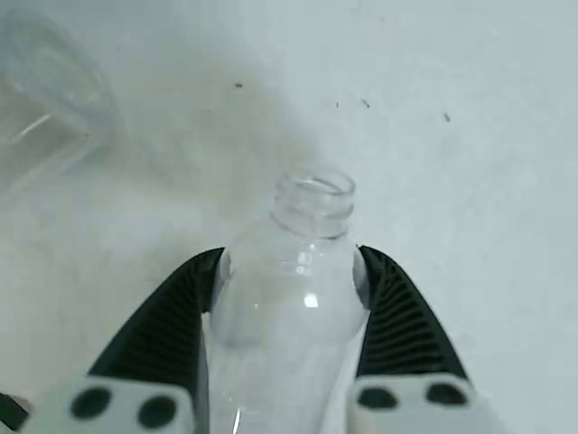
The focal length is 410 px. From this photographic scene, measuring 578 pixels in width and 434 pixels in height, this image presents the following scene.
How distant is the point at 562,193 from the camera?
0.491ft

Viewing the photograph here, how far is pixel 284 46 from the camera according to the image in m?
0.127

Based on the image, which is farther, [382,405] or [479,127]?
[479,127]

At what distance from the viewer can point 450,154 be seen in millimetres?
143

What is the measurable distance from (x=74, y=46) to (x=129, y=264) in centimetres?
7.8

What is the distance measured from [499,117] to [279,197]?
7.9 cm

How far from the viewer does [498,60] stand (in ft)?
0.428

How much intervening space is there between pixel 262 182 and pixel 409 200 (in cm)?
5.4

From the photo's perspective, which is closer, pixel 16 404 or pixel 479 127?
pixel 479 127

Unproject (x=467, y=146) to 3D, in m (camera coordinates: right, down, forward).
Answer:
(0.063, -0.022, 0.142)

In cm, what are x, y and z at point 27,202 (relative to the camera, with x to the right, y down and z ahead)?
(-9.1, -0.3, 14.7)

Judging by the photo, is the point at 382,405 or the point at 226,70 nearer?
the point at 382,405

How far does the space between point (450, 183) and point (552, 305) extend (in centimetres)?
7.5

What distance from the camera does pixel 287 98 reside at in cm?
13.4

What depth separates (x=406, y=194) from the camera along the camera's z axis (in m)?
0.149

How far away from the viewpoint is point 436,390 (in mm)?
78

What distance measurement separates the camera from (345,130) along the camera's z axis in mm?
139
